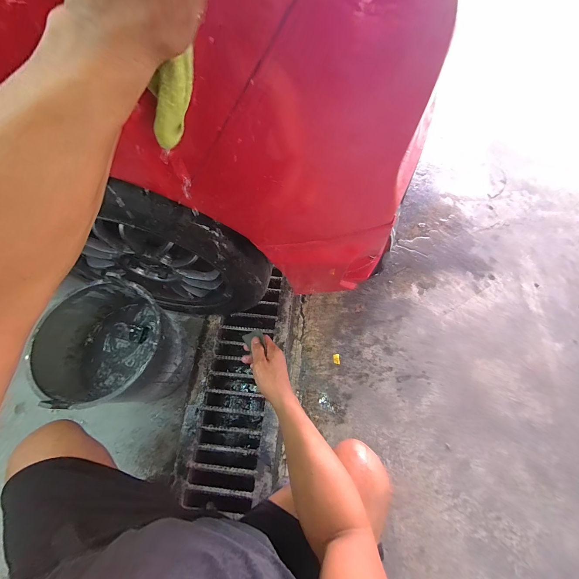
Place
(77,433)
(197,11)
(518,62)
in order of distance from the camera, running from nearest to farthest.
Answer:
(197,11), (77,433), (518,62)

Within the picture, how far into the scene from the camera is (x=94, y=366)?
0.720m

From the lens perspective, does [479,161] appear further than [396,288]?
Yes

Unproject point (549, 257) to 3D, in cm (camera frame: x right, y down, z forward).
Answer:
(90.3, -11.1, 91.9)

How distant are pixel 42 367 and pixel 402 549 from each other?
99.1 cm

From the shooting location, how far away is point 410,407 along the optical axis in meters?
0.766

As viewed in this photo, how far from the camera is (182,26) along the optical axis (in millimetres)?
189

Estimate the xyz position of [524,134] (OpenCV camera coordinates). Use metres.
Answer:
(1.015, -0.670, 1.140)

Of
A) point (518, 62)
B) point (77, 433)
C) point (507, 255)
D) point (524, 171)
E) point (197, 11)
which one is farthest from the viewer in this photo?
point (518, 62)

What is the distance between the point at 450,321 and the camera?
84.7 cm

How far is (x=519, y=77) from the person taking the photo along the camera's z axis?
1.223 meters

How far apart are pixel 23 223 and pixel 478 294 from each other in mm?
1077

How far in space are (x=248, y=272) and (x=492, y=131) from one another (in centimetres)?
130.4

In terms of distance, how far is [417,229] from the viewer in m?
1.005

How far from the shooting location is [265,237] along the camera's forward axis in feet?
1.994

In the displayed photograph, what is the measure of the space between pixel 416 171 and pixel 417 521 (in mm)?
1200

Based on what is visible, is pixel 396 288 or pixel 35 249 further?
pixel 396 288

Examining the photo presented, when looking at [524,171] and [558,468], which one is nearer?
[558,468]

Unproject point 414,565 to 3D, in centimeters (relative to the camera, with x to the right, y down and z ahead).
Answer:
(29.9, 66.0, 63.2)

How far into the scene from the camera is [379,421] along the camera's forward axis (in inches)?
29.77

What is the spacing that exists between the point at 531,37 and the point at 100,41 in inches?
86.42

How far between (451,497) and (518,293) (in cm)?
66.3

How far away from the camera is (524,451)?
2.336ft
